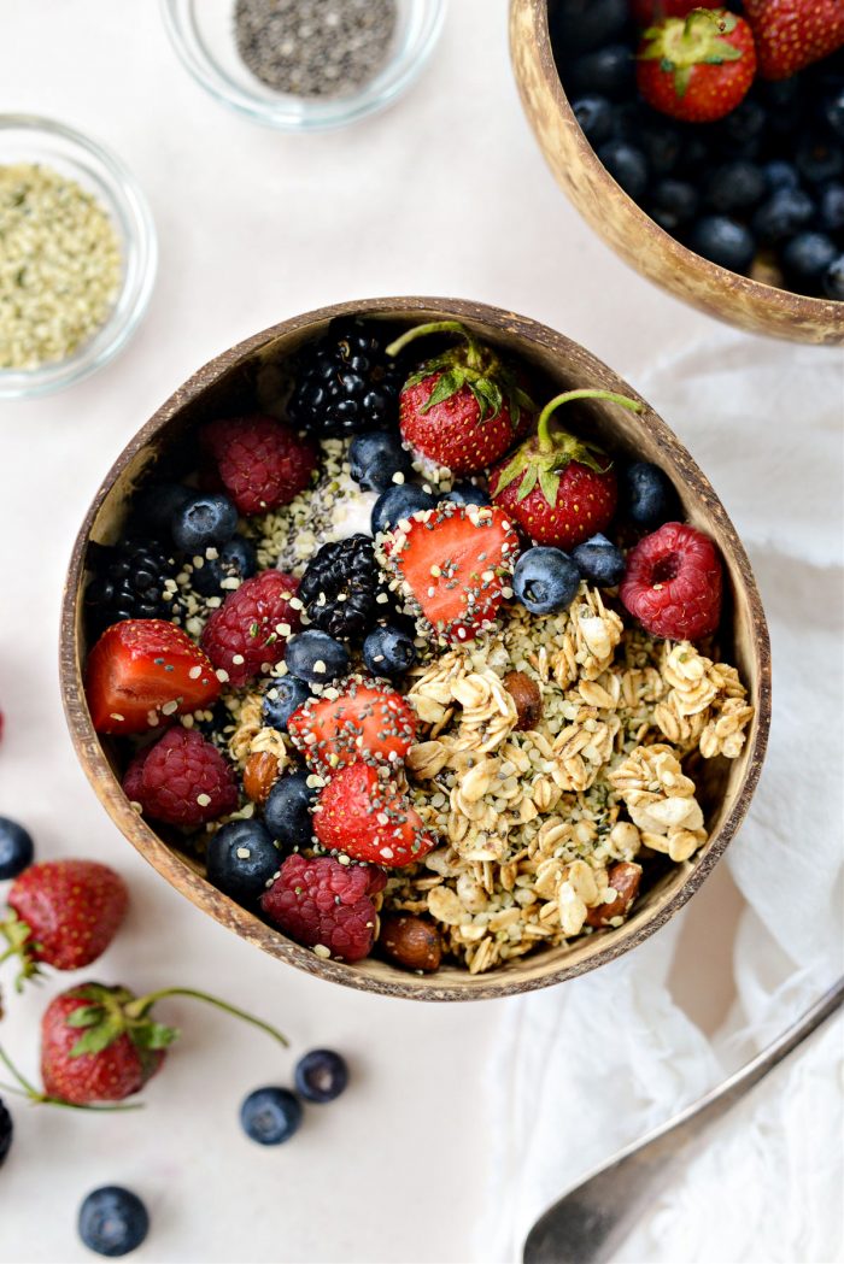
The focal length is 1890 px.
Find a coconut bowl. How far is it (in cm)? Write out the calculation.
Position in the image: (613, 435)
Edges: (162, 410), (704, 875)
Size in pixels = sqrt((704 - 162)^2 + (875 - 410)^2) = 714 px
Real size: about 13.0 cm
Depth = focal length * real size / size in pixels = 1890 * 13.0 / 714 = 34.4 cm
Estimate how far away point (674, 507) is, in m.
0.357
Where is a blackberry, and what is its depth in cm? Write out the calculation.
Position in the image: (346, 382)
Edges: (317, 436), (373, 327)
Size in pixels = sqrt((373 - 317)^2 + (436 - 327)^2) = 123 px
Real size: about 2.3 cm
Depth = focal length * real size / size in pixels = 1890 * 2.3 / 123 = 35.3 cm
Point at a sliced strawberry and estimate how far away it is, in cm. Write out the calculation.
Position in the image: (455, 565)
Edges: (444, 501), (466, 640)
Size in pixels = sqrt((466 - 444)^2 + (640 - 501)^2) = 141 px
Real size: about 2.6 cm
Depth = focal length * real size / size in pixels = 1890 * 2.6 / 141 = 34.9 cm
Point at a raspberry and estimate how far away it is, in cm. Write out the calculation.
Position in the image: (326, 904)
Edges: (273, 885), (375, 922)
Size in pixels = sqrt((375 - 273)^2 + (922 - 885)^2) = 109 px
Real size: about 2.0 cm
Depth = focal length * real size / size in pixels = 1890 * 2.0 / 109 = 34.7 cm
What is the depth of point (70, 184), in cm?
41.2
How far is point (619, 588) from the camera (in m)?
0.352
